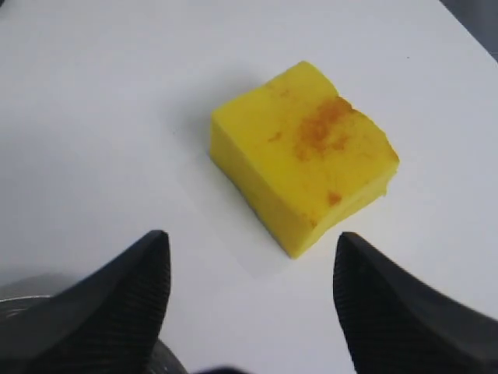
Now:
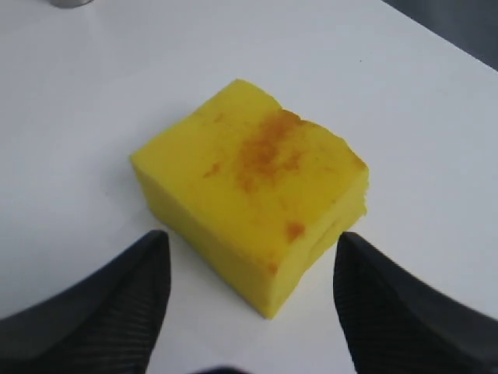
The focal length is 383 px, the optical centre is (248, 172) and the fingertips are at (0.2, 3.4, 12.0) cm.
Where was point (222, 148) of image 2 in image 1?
[285, 120]
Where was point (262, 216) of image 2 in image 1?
[310, 182]
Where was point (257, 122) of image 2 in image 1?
[316, 104]
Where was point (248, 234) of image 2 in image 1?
[297, 194]
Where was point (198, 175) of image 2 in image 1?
[263, 139]
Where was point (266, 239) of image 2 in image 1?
[311, 201]
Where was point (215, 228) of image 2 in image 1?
[272, 184]
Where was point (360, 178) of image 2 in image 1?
[391, 167]
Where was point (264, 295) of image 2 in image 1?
[297, 241]
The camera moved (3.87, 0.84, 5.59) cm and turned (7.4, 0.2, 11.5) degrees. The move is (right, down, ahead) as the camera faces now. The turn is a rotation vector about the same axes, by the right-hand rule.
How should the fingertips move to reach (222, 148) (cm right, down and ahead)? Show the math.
In image 1: (285, 120)
Lens distortion: small
With the camera's turn undone = (285, 120) rotated by (-7.4, -0.2, -11.5) degrees = (277, 163)
Shift in x = 277 - 222 = 55 px
Pixels from centre = 277 - 248 = 29 px
Depth = (focal length * move right - pixels from centre * move ahead) / shift = (383 * 3.87 - 29 * 5.59) / 55 = (1482.21 - 162.11) / 55 = 1320.1 / 55 = 24.0 cm
Right of the camera = (x - centre x) * depth / focal length = (222 - 248) * 24.0 / 383 = -1.6 cm
Down from the camera = (y - centre y) * depth / focal length = (148 - 172) * 24.0 / 383 = -1.5 cm
Offset = (right, down, depth) - fingertips = (-1.6, -1.5, 24.0) - (0.2, 3.4, 12.0) = (-1.8, -4.9, 12.0) cm
Between the fingers? no
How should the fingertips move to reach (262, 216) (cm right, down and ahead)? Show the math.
In image 1: (310, 182)
Lens distortion: small
With the camera's turn undone = (310, 182) rotated by (-7.4, -0.2, -11.5) degrees = (315, 219)
Shift in x = 315 - 262 = 53 px
Pixels from centre = 315 - 248 = 67 px
Depth = (focal length * move right - pixels from centre * move ahead) / shift = (383 * 3.87 - 67 * 5.59) / 53 = (1482.21 - 374.53) / 53 = 1107.68 / 53 = 20.9 cm
Right of the camera = (x - centre x) * depth / focal length = (262 - 248) * 20.9 / 383 = 0.8 cm
Down from the camera = (y - centre y) * depth / focal length = (216 - 172) * 20.9 / 383 = 2.4 cm
Offset = (right, down, depth) - fingertips = (0.8, 2.4, 20.9) - (0.2, 3.4, 12.0) = (0.6, -1.0, 8.9) cm
Between the fingers? no
